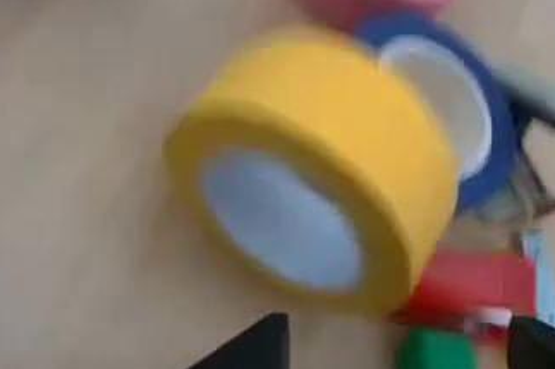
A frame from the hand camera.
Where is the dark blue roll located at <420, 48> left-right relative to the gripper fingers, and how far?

right by 10 mm

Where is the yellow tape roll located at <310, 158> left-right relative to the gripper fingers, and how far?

left by 17 mm

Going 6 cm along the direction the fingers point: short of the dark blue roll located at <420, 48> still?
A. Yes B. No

A.

